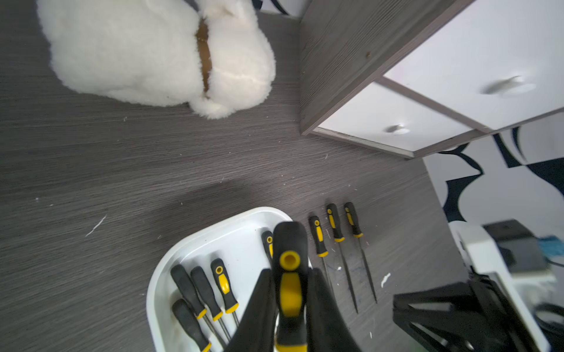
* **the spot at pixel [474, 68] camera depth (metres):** 0.224
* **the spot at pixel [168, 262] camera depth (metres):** 0.189
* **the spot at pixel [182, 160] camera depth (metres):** 0.271
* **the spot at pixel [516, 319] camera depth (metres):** 0.168
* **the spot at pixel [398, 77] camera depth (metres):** 0.240
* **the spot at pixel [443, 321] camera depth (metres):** 0.189
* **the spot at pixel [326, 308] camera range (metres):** 0.060
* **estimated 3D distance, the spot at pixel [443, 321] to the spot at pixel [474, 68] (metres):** 0.257
